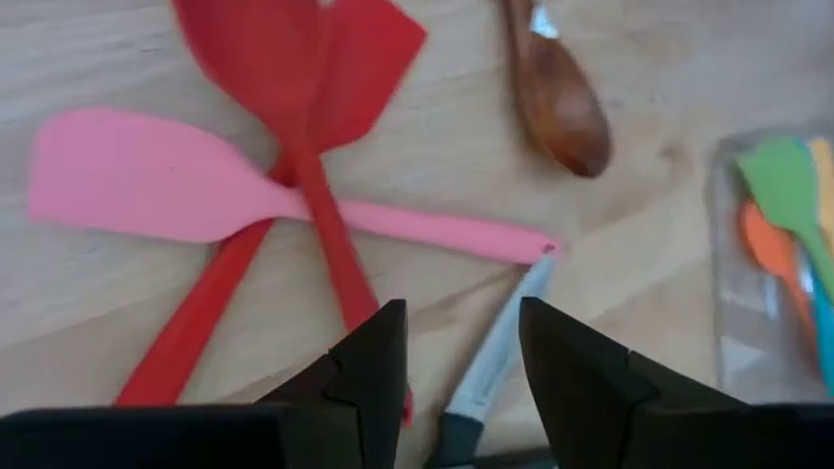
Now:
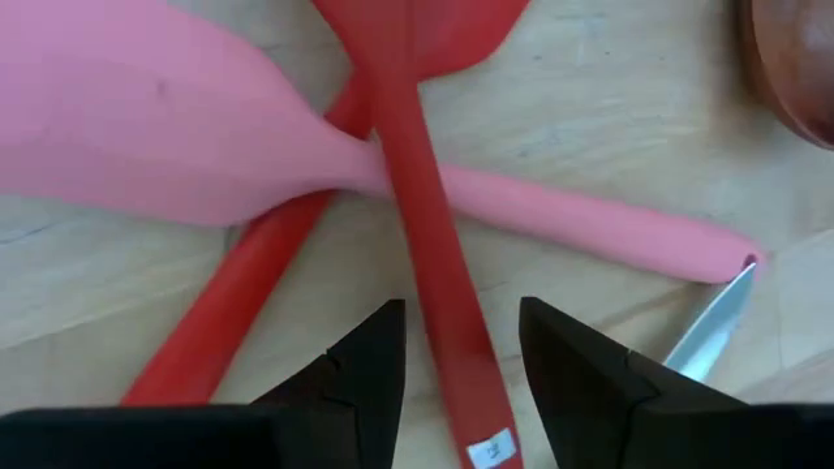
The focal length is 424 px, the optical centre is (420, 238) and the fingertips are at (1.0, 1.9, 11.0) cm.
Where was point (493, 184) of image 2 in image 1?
[373, 209]
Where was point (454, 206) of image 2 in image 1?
[350, 224]
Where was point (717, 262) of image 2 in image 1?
[528, 250]
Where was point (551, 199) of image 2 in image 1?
[411, 217]
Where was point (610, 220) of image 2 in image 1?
[451, 227]
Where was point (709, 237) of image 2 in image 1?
[518, 235]
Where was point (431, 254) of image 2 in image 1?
[335, 252]
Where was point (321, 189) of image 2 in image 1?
[267, 218]
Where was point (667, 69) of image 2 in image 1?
[481, 134]
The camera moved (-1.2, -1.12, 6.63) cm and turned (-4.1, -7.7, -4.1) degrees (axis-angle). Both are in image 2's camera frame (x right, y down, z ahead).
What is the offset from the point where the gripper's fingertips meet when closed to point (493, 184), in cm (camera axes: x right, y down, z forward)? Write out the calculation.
In image 1: (373, 209)
Lens distortion: small
Without the rotation = (373, 209) rotated by (4.1, 7.7, 4.1) degrees = (433, 177)
Parallax in x = 433 - 493 = -60 px
Pixels from centre = 433 - 420 = 13 px
Depth = (focal length * move right - pixels from centre * move ahead) / parallax = (424 * (-1.2) - 13 * 6.63) / (-60) = (-508.8 - 86.19) / (-60) = -594.99 / (-60) = 9.9 cm
Right of the camera = (x - centre x) * depth / focal length = (493 - 420) * 9.9 / 424 = 1.7 cm
Down from the camera = (y - centre y) * depth / focal length = (184 - 238) * 9.9 / 424 = -1.3 cm
From the fingertips = (right, down, depth) - fingertips = (1.7, -1.3, 9.9) - (1.0, 1.9, 11.0) = (0.7, -3.2, -1.1) cm
Between the fingers? no
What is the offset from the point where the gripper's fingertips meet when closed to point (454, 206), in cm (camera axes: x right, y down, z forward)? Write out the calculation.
In image 1: (350, 224)
Lens distortion: small
Without the rotation = (350, 224) rotated by (4.1, 7.7, 4.1) degrees = (410, 191)
Parallax in x = 410 - 454 = -44 px
Pixels from centre = 410 - 420 = -10 px
Depth = (focal length * move right - pixels from centre * move ahead) / parallax = (424 * (-1.2) - (-10) * 6.63) / (-44) = (-508.8 - (-66.3)) / (-44) = -442.5 / (-44) = 10.1 cm
Right of the camera = (x - centre x) * depth / focal length = (454 - 420) * 10.1 / 424 = 0.8 cm
Down from the camera = (y - centre y) * depth / focal length = (206 - 238) * 10.1 / 424 = -0.8 cm
From the fingertips = (right, down, depth) - fingertips = (0.8, -0.8, 10.1) - (1.0, 1.9, 11.0) = (-0.2, -2.7, -0.9) cm
Between the fingers? no
